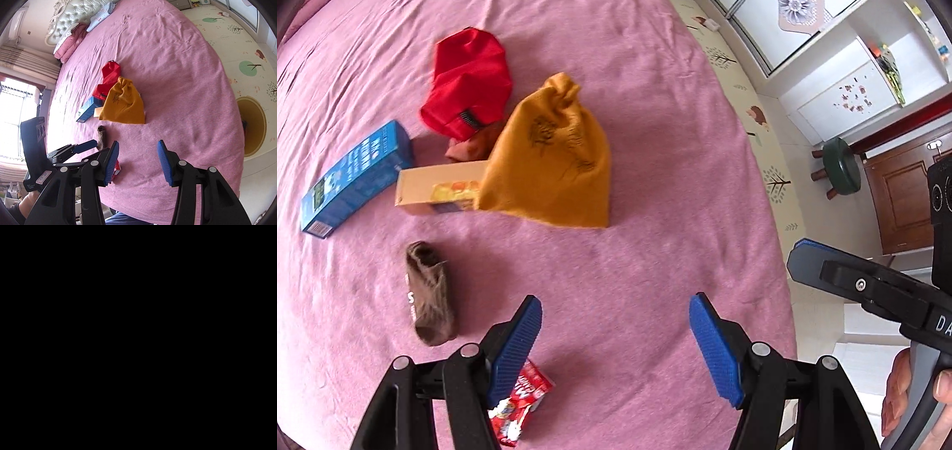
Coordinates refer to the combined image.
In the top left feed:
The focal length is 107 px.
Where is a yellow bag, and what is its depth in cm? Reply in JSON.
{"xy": [122, 104], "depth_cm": 28.8}
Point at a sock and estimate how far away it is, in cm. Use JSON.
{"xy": [102, 136], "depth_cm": 35.0}
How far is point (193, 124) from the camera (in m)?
0.225
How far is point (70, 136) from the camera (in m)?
0.592
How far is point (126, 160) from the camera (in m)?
0.306
